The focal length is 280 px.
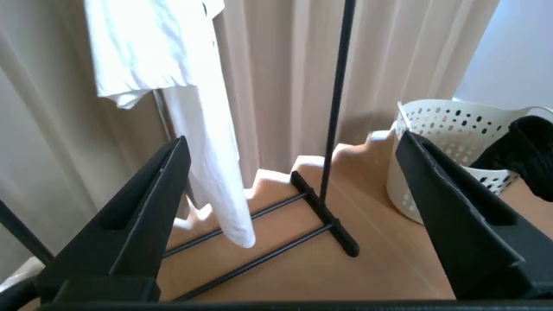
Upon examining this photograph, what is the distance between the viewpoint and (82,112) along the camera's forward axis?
2.200 ft

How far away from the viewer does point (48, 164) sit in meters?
0.72

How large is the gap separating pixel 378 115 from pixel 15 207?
1325mm

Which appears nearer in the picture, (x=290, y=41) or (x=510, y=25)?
(x=290, y=41)

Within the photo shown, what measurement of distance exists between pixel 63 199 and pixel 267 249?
62.7 centimetres

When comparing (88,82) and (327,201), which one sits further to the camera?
(327,201)

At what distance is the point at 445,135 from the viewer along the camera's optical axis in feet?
3.62

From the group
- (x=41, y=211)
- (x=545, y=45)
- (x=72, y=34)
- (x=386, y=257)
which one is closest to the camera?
(x=72, y=34)

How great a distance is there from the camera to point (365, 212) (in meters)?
1.06

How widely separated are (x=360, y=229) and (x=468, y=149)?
53.1cm

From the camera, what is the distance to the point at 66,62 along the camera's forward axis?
604 mm

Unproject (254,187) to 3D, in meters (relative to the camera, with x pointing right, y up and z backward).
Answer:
(-0.075, -0.127, -1.159)

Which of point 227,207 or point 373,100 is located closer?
point 227,207

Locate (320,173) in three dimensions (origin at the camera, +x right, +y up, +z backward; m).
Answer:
(0.206, -0.075, -1.219)

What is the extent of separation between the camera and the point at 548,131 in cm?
78.2

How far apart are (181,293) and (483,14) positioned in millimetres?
1551

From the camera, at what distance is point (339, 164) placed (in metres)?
1.26

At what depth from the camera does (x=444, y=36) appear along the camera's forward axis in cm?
114.7

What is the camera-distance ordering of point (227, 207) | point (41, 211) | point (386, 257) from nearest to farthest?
point (227, 207), point (41, 211), point (386, 257)

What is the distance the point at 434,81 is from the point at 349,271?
0.97 m

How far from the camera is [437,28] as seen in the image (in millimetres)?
1095

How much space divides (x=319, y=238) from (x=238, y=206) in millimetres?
552

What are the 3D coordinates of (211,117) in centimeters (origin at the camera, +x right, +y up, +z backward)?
(-8.3, 5.2, -38.1)
